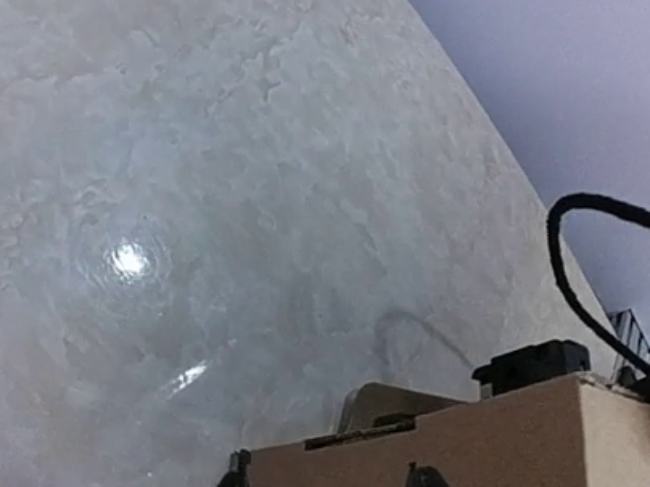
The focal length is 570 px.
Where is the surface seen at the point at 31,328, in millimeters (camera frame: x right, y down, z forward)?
(-128, 39, 225)

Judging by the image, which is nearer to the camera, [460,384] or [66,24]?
[66,24]

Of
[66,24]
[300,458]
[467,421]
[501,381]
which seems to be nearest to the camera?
[467,421]

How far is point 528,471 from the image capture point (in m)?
0.141

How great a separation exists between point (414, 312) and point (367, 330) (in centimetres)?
5.3

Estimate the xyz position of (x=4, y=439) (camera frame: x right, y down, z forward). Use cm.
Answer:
(-13.0, 8.2, 19.8)

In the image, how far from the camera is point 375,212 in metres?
0.415

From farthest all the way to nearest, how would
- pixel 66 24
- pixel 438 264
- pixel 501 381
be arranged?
pixel 438 264
pixel 66 24
pixel 501 381

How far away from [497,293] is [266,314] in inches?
9.98

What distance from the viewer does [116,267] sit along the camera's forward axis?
265 mm

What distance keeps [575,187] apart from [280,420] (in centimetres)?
54.6

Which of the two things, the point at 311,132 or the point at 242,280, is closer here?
the point at 242,280

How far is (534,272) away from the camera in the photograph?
551 millimetres

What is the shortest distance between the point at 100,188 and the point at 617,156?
0.603m

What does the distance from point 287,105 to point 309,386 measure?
0.651 ft

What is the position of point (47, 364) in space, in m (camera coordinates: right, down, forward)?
(-0.120, 0.054, 0.224)

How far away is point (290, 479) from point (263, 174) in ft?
0.642

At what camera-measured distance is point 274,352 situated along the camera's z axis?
30.8cm

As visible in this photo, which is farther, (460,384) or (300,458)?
(460,384)

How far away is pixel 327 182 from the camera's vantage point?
1.291ft

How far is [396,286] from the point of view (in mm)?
398

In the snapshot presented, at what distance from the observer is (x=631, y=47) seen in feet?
1.875

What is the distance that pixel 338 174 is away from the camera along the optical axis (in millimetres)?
405
